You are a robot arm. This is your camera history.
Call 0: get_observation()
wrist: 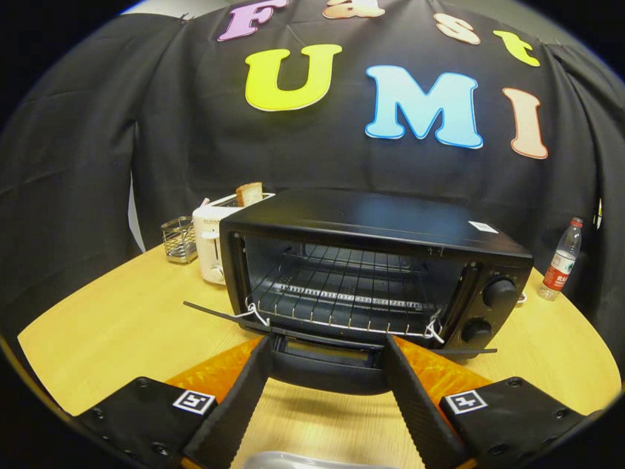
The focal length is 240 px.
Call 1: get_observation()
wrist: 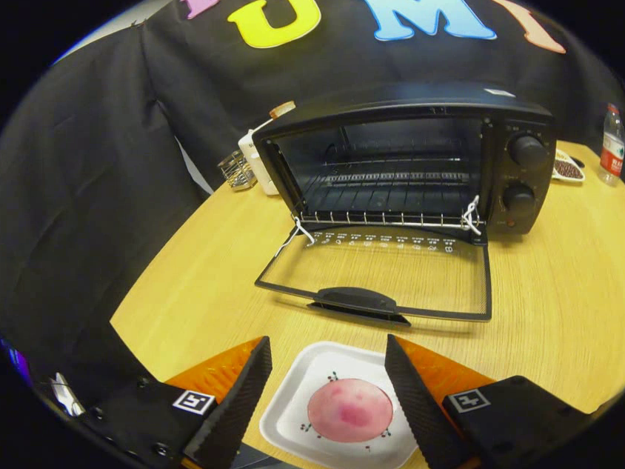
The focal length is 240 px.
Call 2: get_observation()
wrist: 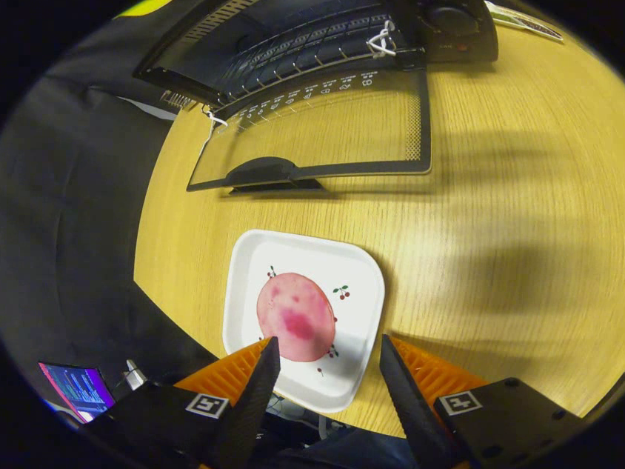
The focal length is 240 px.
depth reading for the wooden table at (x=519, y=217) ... 10.3 centimeters
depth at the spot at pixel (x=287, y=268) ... 19.8 centimeters
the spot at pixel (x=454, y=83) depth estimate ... 13.4 centimeters
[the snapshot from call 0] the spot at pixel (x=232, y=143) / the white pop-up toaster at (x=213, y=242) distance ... 44.8 centimeters
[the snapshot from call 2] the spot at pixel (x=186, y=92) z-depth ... 22.4 centimeters
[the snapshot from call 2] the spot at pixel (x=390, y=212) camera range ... 15.7 centimeters
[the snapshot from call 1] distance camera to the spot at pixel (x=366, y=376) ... 17.7 centimeters
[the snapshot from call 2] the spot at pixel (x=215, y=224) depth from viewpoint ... 29.0 centimeters
